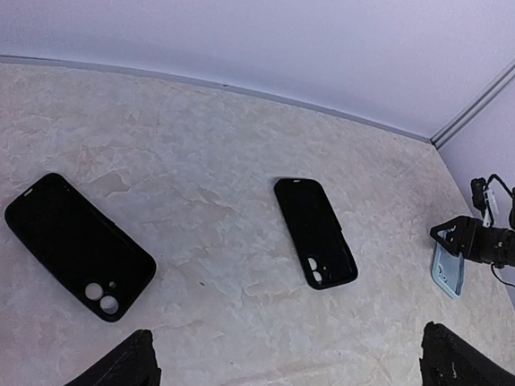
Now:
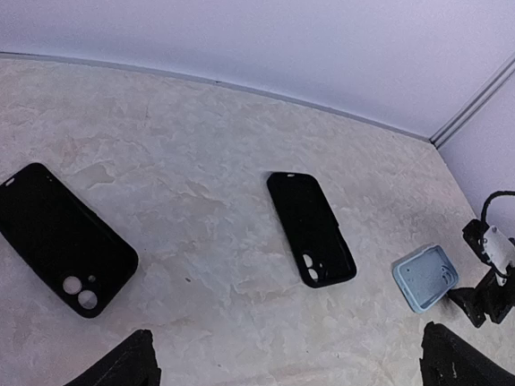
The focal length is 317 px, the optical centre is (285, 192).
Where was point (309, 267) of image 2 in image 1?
[314, 270]
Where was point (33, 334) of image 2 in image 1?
[58, 339]
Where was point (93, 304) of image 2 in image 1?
[115, 308]
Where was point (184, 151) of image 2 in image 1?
[195, 158]
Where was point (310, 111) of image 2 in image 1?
[315, 114]
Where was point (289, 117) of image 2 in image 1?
[295, 121]
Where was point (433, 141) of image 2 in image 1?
[434, 142]
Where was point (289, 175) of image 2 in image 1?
[295, 180]
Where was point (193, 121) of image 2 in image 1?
[202, 127]
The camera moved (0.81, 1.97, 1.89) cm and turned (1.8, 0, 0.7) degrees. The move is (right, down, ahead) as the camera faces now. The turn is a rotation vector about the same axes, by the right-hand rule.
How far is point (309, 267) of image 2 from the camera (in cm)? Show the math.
In image 1: (314, 270)
Lens distortion: small
With the camera's turn undone = (314, 270) rotated by (-1.8, 0, -0.7) degrees = (315, 280)
Disparity in y = 280 - 267 = 13 px
Pixels from centre = 280 - 192 = 88 px
Depth = (focal length * move down - pixels from centre * move ahead) / disparity = (317 * 1.97 - 88 * 1.89) / 13 = (624.49 - 166.32) / 13 = 458.17 / 13 = 35.2 cm
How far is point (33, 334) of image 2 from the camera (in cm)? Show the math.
In image 1: (58, 339)
Lens distortion: too large to triangulate
Depth by eye ~ 17.1 cm
